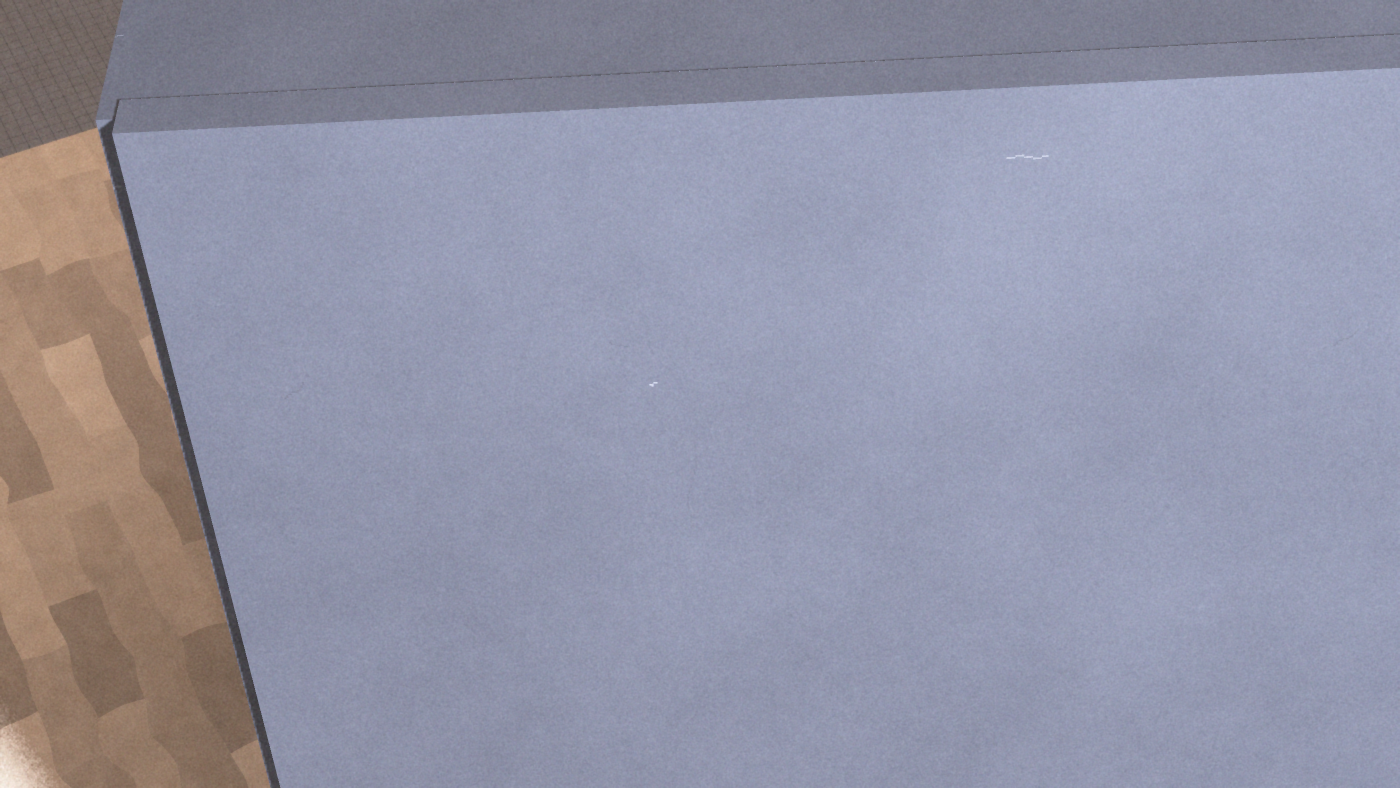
Roughly how far is the surface at 1354,326 from the surface at 143,297 in the actual scene?
Looks like 21.8 centimeters.
I want to know how far the surface at 917,3 is from the camera.
Maybe 42.2 centimeters.
From the camera's point of view, is the surface at 1007,786 or the surface at 1083,114 farther away?
The surface at 1007,786 lies farther out.
Estimate how far from the lens the surface at 1354,326 is.
About 44.3 centimeters from the camera.
